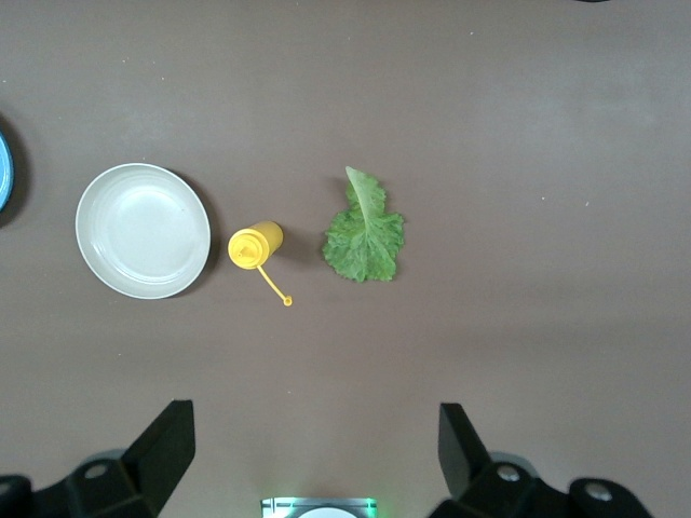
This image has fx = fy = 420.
(1) Please determine how far apart pixel <295, 167> and pixel <263, 166> are. Use centimeters. Just the number.
Solution: 4.6
(2) How far from the camera would you say pixel <208, 68> is? Use centimeters. Just the number.
Solution: 58.2
(3) Give me the depth of pixel <295, 167>. Use centimeters. Just the number.
Solution: 60.5
(4) Need depth of pixel <627, 66> from the camera. Use centimeters. Just the number.
Solution: 56.8
(5) Please determine how far apart pixel <653, 303> and pixel <627, 66> are. Use centimeters. Just the number.
Solution: 34.8
(6) Does pixel <320, 65> fall at a range of less than 79 cm from the camera?
Solution: Yes.
(7) Need depth of pixel <653, 303> from the camera. Use centimeters. Just the number.
Solution: 63.0
(8) How far apart, point to point, are pixel <44, 30> and pixel <320, 65>? Use centimeters. Just the number.
Solution: 38.7
